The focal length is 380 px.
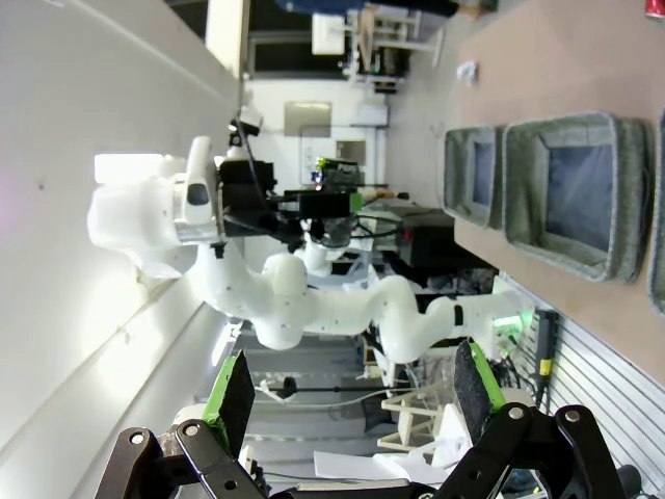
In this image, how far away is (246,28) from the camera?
586.2 cm

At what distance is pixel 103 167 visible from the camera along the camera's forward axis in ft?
7.251

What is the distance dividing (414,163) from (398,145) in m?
0.909

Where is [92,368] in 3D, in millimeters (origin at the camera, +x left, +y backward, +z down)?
(1486, -2014, 693)

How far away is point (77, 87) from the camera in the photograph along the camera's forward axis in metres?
1.793

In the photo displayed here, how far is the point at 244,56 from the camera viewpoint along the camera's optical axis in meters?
6.030

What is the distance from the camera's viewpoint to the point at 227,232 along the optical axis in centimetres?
43.6

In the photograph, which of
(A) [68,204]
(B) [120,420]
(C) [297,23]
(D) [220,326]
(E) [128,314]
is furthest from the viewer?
(C) [297,23]

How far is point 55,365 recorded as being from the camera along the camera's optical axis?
164.0 centimetres

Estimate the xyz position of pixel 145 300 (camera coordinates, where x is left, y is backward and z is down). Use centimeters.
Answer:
(148.8, -285.0, 34.6)

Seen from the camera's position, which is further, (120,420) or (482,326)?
(120,420)

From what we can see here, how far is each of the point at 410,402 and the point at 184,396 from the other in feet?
7.646

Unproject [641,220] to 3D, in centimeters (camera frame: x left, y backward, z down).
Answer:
(-39.5, -36.6, -4.7)

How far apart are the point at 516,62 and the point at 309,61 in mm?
6305

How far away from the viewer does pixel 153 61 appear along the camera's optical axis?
2.816 metres

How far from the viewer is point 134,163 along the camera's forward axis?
2.660 m

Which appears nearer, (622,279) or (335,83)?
(622,279)

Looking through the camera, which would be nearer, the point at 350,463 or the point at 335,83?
the point at 350,463

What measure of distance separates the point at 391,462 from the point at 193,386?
326.9cm

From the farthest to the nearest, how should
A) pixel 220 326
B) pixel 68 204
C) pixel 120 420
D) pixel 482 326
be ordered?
pixel 220 326
pixel 120 420
pixel 68 204
pixel 482 326

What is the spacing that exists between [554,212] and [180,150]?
3.728 meters

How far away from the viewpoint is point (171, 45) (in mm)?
3148

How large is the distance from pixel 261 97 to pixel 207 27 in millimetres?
1609
